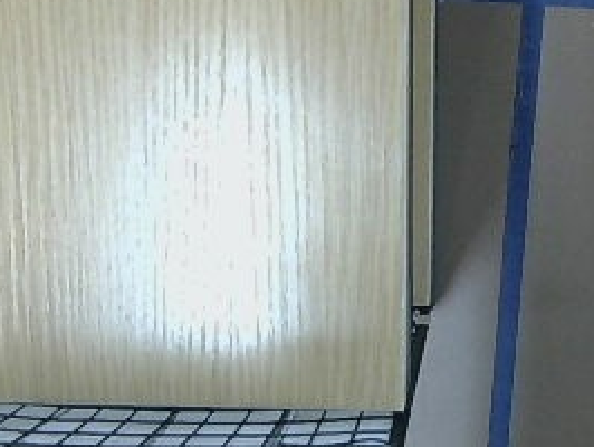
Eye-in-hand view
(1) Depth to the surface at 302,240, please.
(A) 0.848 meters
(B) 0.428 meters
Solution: B
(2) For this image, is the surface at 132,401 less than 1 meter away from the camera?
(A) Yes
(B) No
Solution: A
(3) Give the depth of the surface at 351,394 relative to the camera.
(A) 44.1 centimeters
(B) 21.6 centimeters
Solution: A
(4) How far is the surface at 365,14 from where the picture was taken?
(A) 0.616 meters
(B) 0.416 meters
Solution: B
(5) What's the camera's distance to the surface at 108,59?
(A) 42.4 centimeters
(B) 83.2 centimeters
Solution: A
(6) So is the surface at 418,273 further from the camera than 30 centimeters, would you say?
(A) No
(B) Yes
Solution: B
